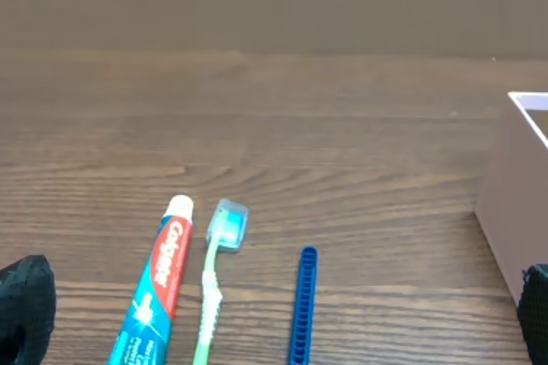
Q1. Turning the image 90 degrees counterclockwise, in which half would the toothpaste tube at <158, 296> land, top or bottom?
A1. bottom

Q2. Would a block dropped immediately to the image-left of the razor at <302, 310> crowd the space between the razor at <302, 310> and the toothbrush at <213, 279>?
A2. yes

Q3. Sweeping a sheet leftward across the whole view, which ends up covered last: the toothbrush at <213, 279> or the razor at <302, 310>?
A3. the toothbrush

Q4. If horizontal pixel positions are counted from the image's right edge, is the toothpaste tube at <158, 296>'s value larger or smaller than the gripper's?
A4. larger

